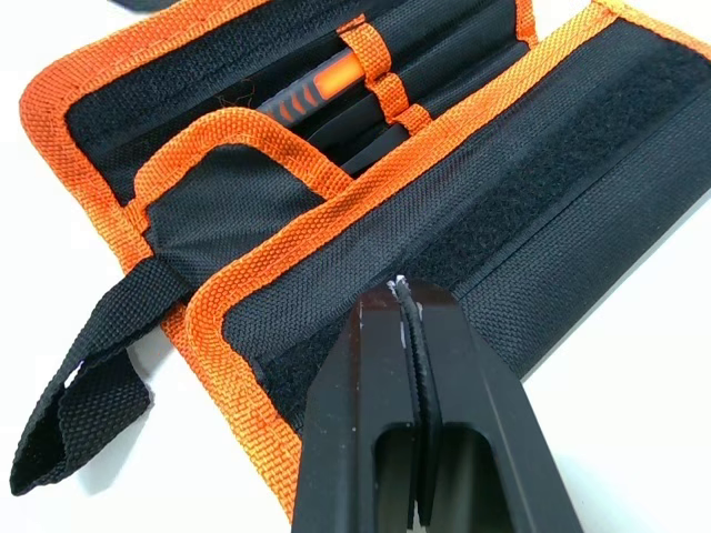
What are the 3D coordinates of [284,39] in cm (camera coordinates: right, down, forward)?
(-2.0, -6.3, 12.2)

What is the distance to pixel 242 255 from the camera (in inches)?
4.26

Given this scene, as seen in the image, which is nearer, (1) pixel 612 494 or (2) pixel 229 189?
(1) pixel 612 494

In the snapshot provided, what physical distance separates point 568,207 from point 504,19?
0.076 m

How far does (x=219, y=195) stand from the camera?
4.67 inches

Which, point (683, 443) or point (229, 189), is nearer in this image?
point (683, 443)

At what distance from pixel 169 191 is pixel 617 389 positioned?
0.404ft

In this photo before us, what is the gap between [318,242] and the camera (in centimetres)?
11.2

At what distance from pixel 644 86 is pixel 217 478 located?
15.6 centimetres

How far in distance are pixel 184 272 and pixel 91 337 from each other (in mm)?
27

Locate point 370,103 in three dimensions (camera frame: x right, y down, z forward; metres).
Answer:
(0.004, -0.047, 0.128)

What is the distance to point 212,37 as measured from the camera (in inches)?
4.60

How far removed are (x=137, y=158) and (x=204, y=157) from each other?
0.76 inches

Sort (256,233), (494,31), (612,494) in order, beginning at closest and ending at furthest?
1. (612,494)
2. (256,233)
3. (494,31)

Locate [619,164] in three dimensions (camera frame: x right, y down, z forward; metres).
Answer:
(0.072, -0.026, 0.118)

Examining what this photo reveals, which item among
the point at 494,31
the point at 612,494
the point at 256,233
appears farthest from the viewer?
the point at 494,31

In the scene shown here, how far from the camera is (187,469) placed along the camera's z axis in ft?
0.311

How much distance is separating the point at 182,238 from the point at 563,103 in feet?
0.377

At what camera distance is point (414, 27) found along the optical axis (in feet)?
0.444

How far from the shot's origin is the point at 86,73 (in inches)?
4.40

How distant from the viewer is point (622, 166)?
117 mm

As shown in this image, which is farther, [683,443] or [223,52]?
[223,52]

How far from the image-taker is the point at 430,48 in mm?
139
